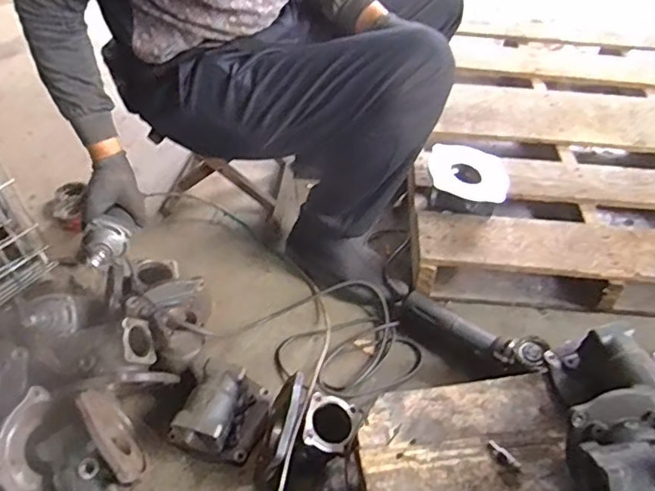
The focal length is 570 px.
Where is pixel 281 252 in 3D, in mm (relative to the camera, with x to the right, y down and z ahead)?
(-99, 15, 1227)

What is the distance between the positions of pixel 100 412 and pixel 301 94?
576mm

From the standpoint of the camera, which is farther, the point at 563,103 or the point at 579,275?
the point at 563,103

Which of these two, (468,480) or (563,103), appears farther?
(563,103)

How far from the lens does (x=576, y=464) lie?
73.2 cm

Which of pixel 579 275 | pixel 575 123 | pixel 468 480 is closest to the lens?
pixel 468 480

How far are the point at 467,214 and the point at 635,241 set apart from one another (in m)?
0.35

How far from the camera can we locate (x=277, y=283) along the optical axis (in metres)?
1.17

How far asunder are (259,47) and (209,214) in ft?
1.47

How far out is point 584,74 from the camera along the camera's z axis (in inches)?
67.06

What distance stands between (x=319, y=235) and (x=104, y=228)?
464 millimetres

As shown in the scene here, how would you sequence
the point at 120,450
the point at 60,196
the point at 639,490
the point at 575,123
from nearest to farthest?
the point at 639,490, the point at 120,450, the point at 60,196, the point at 575,123

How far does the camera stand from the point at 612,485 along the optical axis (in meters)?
0.66

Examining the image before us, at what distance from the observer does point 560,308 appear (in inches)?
46.56

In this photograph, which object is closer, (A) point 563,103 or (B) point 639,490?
(B) point 639,490

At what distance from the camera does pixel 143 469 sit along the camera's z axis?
0.88m

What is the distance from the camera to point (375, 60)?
0.90 m

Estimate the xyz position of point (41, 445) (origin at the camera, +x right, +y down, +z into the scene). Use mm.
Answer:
(-405, 283, 815)

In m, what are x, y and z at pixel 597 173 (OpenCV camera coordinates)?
(0.639, -0.171, 1.327)

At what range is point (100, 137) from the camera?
923 millimetres

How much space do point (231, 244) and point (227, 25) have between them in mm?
476

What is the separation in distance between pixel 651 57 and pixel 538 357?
4.351 feet

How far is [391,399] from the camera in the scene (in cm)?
83.5
